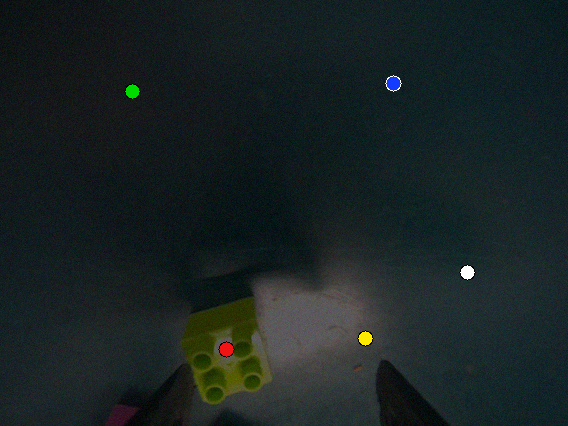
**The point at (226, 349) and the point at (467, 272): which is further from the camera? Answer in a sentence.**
Of the point at (226, 349) and the point at (467, 272), the more remote from the camera is the point at (467, 272).

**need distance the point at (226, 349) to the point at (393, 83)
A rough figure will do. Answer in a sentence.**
The direct distance between the point at (226, 349) and the point at (393, 83) works out to 0.13 m.

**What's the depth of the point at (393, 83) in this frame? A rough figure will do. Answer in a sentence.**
From the viewpoint of this photo, the point at (393, 83) is 0.10 m away.

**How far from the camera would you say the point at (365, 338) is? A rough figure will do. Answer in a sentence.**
The z-distance from the camera to the point at (365, 338) is 0.13 m.

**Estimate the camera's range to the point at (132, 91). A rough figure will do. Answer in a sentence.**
The point at (132, 91) lies at roughly 0.09 m from the camera.

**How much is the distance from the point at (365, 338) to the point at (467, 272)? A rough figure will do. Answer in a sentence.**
Taking depth into account, the point at (365, 338) and the point at (467, 272) are 0.07 m apart.

